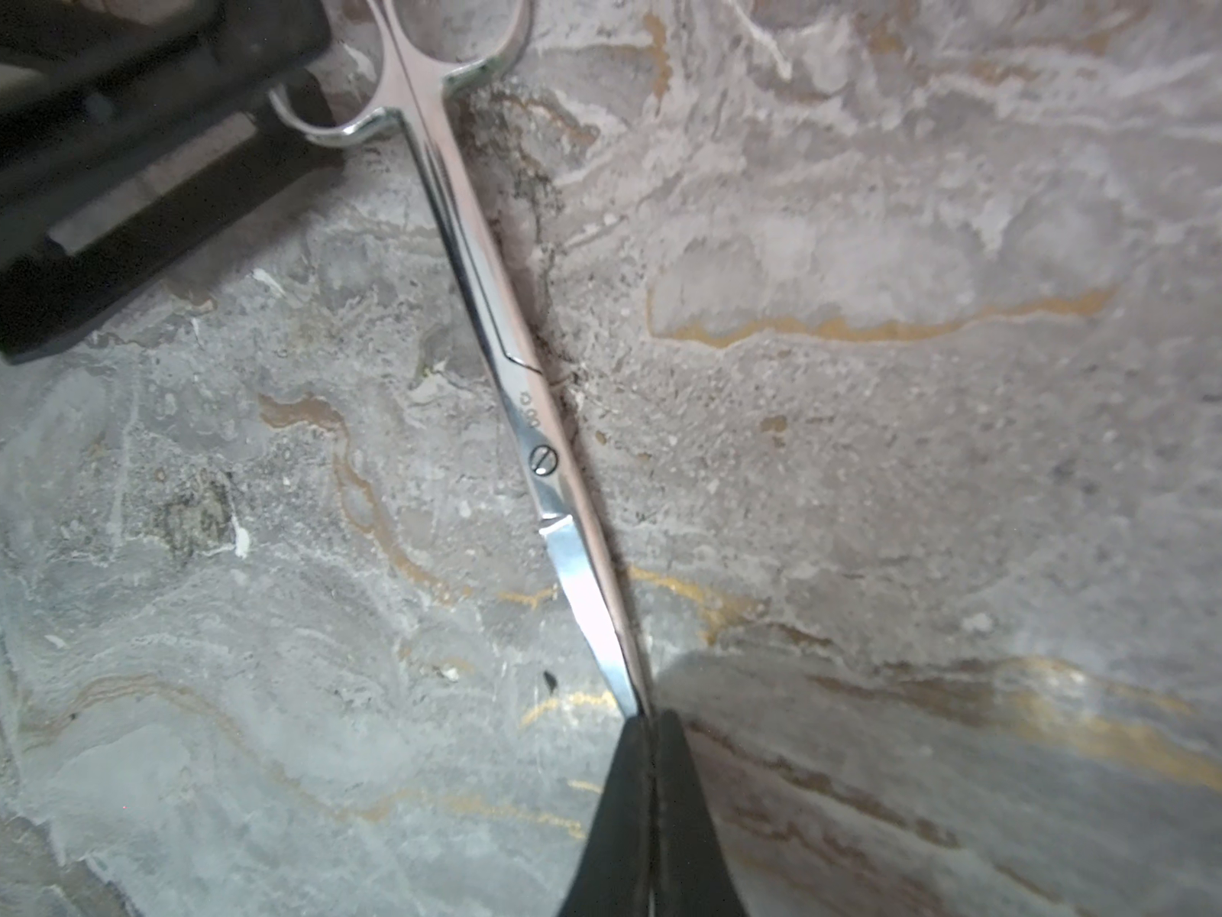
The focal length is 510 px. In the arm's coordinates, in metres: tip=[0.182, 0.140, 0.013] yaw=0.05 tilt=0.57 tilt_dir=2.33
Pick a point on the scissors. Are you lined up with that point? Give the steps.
Scissors: pixel (422, 81)
Going straight down, the gripper lands at: (652, 728)
Gap right in the image: about -0.049 m
Gap up in the image: about 0.122 m
Image right, in the arm's axes = (cos(yaw), sin(yaw)) = (cos(0.05), sin(0.05)) = (0.999, 0.050)
Image up, in the arm's axes = (-sin(yaw), cos(yaw)) = (-0.050, 0.999)
Move = gap right * image right + gap up * image up = -0.049 * (0.999, 0.050) + 0.122 * (-0.050, 0.999) = (-0.055, 0.119) m
New position = tip + move = (0.182, 0.140) + (-0.055, 0.119) = (0.127, 0.259) m
Length of the move = sqrt((-0.055)^2 + 0.119^2) = 0.131 m
Lined up (within 0.02 m)? 0.131 >= 0.02, so no
